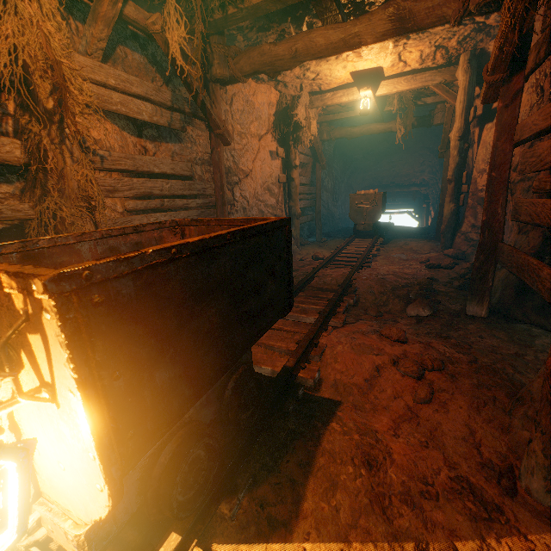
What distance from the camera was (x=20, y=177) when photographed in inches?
111

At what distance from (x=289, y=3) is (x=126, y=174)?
3142 millimetres

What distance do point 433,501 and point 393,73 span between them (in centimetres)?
841

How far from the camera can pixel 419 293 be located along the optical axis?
14.3ft

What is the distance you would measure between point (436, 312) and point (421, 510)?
2.94 meters

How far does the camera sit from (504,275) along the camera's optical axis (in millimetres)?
4055

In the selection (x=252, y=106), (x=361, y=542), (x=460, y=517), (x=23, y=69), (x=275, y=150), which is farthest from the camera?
(x=275, y=150)

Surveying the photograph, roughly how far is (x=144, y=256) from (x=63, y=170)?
2.68m

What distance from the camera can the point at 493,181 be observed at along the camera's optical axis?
131 inches

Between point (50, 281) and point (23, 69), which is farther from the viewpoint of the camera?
point (23, 69)

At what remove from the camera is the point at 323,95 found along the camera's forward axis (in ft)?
24.6

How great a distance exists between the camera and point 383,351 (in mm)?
2873

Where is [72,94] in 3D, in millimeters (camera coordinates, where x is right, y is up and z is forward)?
(-1959, 1751, 2662)

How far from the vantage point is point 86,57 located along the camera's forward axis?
313 cm

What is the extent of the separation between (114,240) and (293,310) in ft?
8.51

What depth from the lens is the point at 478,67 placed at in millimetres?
5906

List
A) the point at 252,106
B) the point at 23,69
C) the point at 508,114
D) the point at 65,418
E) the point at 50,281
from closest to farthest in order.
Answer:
the point at 50,281
the point at 65,418
the point at 23,69
the point at 508,114
the point at 252,106

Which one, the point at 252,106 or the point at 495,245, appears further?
the point at 252,106

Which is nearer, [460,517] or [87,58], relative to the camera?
[460,517]

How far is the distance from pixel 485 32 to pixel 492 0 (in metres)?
3.29

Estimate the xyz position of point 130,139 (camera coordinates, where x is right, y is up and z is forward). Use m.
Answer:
(-2.12, 1.98, 4.02)

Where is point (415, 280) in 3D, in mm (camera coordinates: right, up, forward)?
(2664, -90, 5246)

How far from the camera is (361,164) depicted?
52.6 feet
